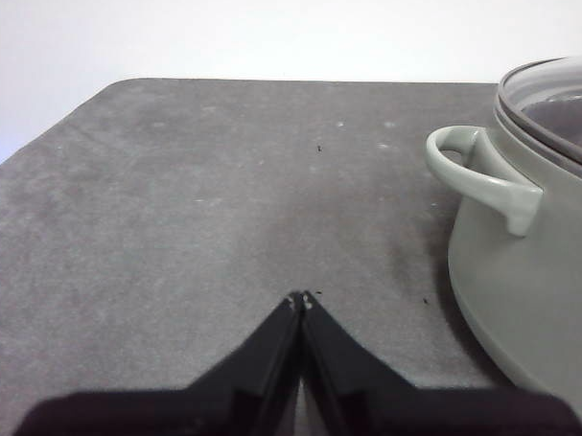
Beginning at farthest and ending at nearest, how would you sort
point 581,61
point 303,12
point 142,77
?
point 142,77, point 303,12, point 581,61

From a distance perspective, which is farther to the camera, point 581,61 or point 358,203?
point 358,203

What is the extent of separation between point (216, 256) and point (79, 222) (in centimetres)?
13.3

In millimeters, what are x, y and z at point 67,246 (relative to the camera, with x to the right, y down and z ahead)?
(-179, 23, 354)

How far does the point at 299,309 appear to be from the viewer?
116 millimetres

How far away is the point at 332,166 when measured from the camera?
1.562 ft

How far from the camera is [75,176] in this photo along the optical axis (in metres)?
0.46

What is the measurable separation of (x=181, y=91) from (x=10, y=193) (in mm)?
344

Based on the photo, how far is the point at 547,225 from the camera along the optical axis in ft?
0.60

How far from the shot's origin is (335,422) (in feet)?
0.25

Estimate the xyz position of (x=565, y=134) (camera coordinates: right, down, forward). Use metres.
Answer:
(0.181, -0.055, 0.286)

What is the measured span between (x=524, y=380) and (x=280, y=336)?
169mm

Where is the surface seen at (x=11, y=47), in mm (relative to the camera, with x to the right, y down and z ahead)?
(-464, -284, 734)

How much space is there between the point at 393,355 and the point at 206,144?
0.35m

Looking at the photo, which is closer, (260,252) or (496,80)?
(260,252)

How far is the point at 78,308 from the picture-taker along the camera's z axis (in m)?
0.30

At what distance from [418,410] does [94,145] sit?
54.5 centimetres

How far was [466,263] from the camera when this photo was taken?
0.822ft

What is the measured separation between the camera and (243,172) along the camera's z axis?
18.23 inches

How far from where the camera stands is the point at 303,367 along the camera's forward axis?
113 millimetres

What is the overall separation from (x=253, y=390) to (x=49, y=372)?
230 millimetres

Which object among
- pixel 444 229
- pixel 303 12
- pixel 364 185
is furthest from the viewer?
pixel 303 12
